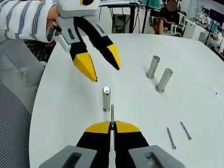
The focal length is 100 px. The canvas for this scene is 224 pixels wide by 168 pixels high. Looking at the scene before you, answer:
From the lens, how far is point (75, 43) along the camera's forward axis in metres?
0.15

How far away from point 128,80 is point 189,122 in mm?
196

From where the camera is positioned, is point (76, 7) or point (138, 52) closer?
point (76, 7)

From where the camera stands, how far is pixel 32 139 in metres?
0.14

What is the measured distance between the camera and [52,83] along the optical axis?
0.25m

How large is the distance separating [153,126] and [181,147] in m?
0.09

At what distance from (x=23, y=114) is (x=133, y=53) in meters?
0.41

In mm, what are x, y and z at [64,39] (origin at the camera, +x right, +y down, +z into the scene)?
(-76, -72, 142)

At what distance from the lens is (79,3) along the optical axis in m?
0.13

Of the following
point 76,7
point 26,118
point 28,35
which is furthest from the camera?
point 26,118

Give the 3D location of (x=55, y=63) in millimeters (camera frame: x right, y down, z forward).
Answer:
(-192, -66, 308)

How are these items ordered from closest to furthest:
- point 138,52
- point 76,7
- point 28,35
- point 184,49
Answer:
point 76,7 → point 28,35 → point 138,52 → point 184,49

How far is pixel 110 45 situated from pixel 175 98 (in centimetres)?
20.9

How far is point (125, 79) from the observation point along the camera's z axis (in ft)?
0.89

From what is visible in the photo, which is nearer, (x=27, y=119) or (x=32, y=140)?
(x=32, y=140)

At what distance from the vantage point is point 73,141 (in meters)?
0.16

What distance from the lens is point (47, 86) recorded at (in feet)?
0.79

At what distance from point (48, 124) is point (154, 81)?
283 mm

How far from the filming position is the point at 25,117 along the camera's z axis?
0.593 feet

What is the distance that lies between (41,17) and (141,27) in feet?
6.50

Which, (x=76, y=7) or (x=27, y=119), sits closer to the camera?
(x=76, y=7)

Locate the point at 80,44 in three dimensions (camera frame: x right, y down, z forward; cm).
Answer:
(-5.0, -6.3, 15.1)

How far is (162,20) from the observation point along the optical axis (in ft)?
4.92
